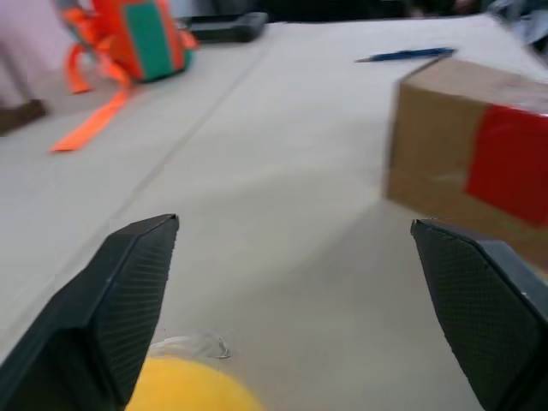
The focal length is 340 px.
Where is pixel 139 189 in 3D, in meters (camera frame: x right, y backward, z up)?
(-0.111, -0.281, 0.014)

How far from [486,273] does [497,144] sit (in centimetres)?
12.7

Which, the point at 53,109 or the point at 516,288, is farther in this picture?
the point at 53,109

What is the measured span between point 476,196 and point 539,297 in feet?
0.466

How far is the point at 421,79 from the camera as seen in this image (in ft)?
0.635

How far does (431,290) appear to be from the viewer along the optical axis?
91mm

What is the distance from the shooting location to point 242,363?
0.152 metres

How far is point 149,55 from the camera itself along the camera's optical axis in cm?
46.8

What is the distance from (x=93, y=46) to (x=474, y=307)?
54.0 cm

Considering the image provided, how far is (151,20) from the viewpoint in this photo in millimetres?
445

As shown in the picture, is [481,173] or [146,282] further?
[481,173]

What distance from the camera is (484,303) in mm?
69

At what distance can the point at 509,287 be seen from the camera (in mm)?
63

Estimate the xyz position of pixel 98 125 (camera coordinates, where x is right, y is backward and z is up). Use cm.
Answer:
(-20.9, -39.9, 9.7)

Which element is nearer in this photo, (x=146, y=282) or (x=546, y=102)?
(x=146, y=282)

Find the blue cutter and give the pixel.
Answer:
(407,56)

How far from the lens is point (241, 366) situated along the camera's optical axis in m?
0.151

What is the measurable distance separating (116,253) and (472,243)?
77mm
